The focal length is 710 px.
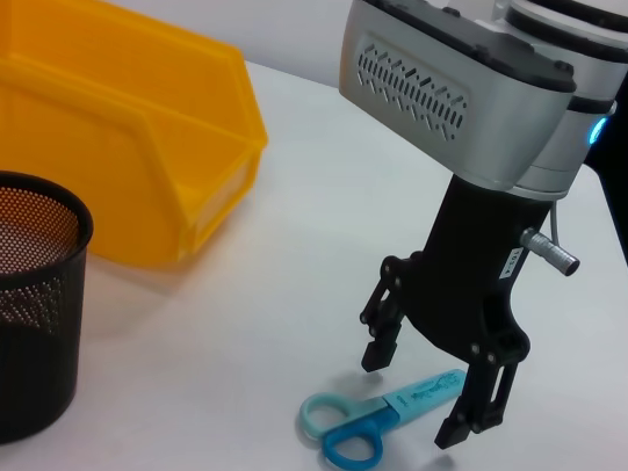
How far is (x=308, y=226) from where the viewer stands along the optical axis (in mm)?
560

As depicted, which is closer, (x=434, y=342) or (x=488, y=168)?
(x=488, y=168)

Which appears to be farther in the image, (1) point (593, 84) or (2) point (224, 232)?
(2) point (224, 232)

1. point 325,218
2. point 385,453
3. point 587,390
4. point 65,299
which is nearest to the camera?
point 65,299

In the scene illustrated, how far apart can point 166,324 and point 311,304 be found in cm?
10.1

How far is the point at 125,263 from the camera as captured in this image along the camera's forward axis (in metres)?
0.468

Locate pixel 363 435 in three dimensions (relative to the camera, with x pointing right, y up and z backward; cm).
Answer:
(2.8, -11.2, -39.3)

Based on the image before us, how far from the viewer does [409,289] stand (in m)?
0.363

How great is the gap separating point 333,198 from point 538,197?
0.317 m

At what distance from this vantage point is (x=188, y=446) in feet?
1.189

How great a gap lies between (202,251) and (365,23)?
245mm

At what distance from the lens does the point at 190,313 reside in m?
0.445

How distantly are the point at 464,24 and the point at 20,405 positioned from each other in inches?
10.20

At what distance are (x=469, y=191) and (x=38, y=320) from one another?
0.198m

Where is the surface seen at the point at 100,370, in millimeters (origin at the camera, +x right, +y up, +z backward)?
(-117, -74, -390)

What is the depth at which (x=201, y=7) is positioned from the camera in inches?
32.56

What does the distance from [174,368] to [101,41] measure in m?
0.258

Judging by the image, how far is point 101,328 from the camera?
1.366ft

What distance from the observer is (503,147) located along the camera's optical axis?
26.2 cm

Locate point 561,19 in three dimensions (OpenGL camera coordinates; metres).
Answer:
(0.095, 0.083, -0.275)

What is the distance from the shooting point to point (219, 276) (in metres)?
0.483

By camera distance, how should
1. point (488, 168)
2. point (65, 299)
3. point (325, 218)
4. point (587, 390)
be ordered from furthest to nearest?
1. point (325, 218)
2. point (587, 390)
3. point (65, 299)
4. point (488, 168)

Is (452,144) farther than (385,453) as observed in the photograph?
No
